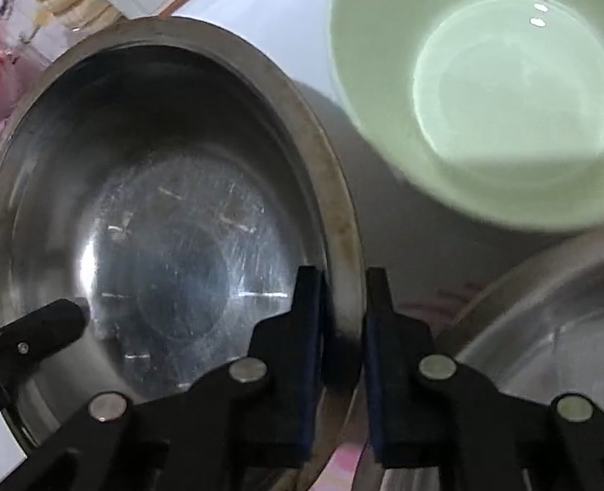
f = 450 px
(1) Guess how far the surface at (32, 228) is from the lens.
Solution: 0.182 m
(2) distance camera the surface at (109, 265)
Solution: 0.189 m
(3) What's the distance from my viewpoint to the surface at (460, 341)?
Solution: 0.108 m
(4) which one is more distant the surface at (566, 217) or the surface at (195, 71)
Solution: The surface at (195, 71)
